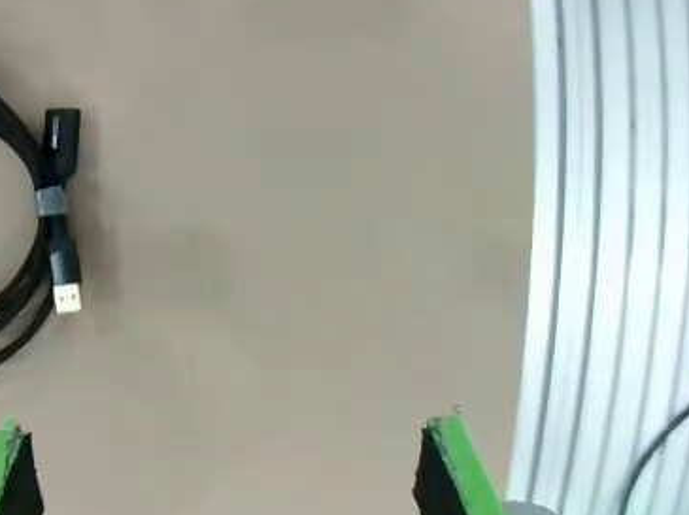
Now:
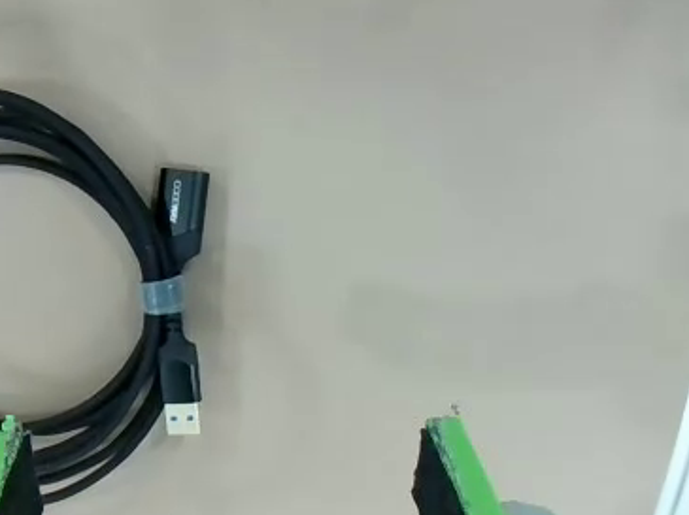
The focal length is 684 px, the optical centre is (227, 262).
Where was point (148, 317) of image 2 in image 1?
[38, 221]
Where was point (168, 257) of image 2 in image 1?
[51, 176]
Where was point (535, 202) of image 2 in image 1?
[343, 108]
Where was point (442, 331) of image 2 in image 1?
[275, 219]
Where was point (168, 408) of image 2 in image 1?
[57, 290]
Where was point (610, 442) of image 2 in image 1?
[453, 316]
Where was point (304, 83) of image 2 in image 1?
[147, 36]
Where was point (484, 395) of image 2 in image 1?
[320, 273]
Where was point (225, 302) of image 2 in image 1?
[100, 207]
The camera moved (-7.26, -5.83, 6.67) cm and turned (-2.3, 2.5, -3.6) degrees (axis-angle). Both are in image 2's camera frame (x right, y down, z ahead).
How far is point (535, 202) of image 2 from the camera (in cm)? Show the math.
Same point in image 1: (343, 108)
Lens distortion: too large to triangulate
Depth ~ 24.4 cm
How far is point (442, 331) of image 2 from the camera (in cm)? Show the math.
Same point in image 1: (275, 219)
Lens distortion: too large to triangulate
Depth ~ 25.3 cm
